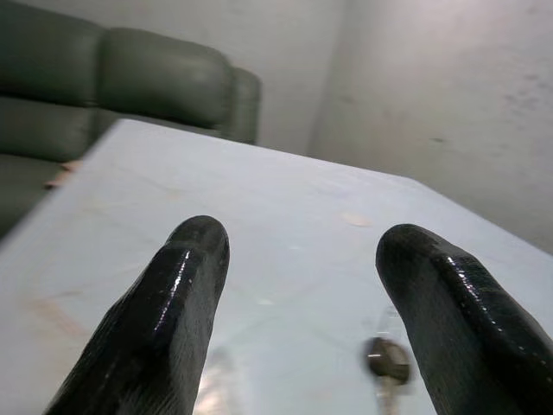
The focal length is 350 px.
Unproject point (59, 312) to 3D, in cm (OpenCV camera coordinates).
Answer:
(-15.4, 7.3, 24.1)

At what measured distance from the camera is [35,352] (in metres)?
0.209

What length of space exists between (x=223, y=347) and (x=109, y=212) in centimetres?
22.3

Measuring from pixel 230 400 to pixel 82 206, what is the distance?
11.09 inches

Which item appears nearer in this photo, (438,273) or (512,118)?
(438,273)

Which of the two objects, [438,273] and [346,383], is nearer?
[438,273]

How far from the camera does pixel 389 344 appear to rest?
11.15 inches

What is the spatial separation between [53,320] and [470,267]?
0.259 metres

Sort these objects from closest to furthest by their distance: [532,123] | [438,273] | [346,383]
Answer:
[438,273] → [346,383] → [532,123]

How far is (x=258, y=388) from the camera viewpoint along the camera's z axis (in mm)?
227

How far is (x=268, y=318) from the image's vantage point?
29.4 centimetres

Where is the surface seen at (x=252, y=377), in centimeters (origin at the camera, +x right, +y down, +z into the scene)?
(-1.9, 11.5, 23.5)

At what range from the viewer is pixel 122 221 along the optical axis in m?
0.377

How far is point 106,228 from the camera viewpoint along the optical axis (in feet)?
1.171

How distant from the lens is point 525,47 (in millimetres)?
872

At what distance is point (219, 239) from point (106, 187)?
411 mm

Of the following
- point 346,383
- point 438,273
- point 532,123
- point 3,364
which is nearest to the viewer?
point 438,273

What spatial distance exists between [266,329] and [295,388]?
0.056m

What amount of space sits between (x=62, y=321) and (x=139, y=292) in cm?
21.7

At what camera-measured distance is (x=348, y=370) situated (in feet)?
0.858

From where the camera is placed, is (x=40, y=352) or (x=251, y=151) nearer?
(x=40, y=352)

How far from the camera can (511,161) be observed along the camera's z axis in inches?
34.61

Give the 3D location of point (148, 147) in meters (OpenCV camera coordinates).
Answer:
(-0.296, -0.134, 0.781)
